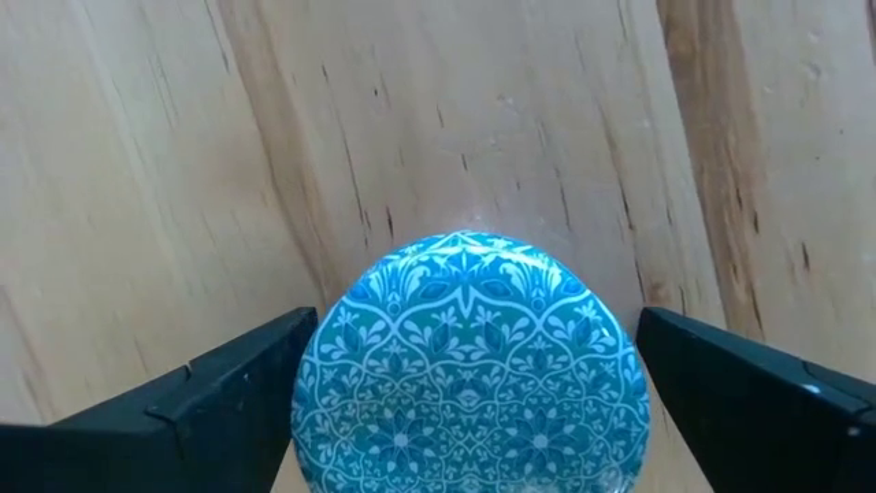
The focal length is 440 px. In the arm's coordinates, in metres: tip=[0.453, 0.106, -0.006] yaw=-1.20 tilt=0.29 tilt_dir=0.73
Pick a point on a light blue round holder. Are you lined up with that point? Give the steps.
Light blue round holder: at (471, 370)
Going straight down, the gripper lands at: (488, 323)
Offset right in the image ≈ -0.003 m
Offset up in the image ≈ 0.001 m
Image right, in the arm's axes = (cos(yaw), sin(yaw)) = (cos(-1.20), sin(-1.20)) = (0.362, -0.932)
Image up, in the arm's axes = (-sin(yaw), cos(yaw)) = (0.932, 0.362)
Move = offset right * image right + offset up * image up = -0.003 * (0.362, -0.932) + 0.001 * (0.932, 0.362) = (0.000, 0.003) m
Goal = tip + move = (0.453, 0.106) + (0.000, 0.003) = (0.453, 0.109) m
Length of the move = sqrt(0.000^2 + 0.003^2) = 0.003 m
Lined up (within 0.02 m)? 0.003 < 0.02, so yes
